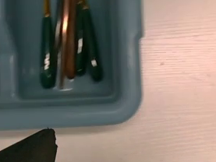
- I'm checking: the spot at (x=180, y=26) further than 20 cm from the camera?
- yep
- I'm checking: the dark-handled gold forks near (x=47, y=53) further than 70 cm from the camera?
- nope
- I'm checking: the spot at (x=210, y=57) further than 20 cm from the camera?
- yep
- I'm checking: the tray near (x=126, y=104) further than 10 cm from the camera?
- yep
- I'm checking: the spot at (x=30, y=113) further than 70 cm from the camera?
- nope
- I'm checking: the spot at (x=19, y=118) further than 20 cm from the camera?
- yep
